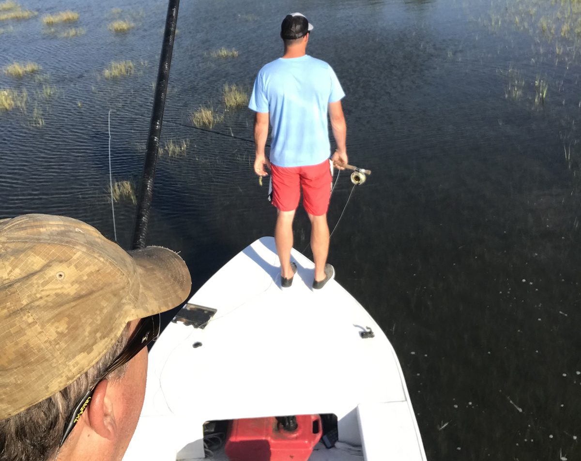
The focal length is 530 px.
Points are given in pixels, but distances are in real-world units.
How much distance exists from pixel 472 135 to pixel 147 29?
11.4 meters

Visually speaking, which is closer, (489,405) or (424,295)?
(489,405)

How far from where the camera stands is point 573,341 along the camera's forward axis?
4879 mm

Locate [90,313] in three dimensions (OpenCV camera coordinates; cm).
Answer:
(-48, 20, 128)

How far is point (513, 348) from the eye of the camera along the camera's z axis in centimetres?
493

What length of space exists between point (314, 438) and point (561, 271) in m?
3.80

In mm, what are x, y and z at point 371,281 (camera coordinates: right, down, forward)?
(915, 579, 5977)

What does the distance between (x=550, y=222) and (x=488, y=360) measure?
2.52 metres

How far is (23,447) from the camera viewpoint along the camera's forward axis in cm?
118

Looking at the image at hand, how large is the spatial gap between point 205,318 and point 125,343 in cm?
251

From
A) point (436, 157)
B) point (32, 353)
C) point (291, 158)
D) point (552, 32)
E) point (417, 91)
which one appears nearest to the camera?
point (32, 353)

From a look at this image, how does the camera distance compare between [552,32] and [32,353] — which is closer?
[32,353]

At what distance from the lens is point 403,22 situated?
15180mm

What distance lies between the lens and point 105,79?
12398 mm

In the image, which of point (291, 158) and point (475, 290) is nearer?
point (291, 158)

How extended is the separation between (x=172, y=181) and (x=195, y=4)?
13.0 metres

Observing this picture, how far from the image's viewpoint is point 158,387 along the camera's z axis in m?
3.29

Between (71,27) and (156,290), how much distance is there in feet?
59.3

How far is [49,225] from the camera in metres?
1.39

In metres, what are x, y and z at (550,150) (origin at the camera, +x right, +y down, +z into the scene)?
(4.00, -1.23, 8.14)

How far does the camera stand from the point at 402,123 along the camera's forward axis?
9.52 m

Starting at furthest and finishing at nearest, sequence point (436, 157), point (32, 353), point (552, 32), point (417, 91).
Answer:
point (552, 32)
point (417, 91)
point (436, 157)
point (32, 353)

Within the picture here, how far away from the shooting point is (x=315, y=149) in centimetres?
389
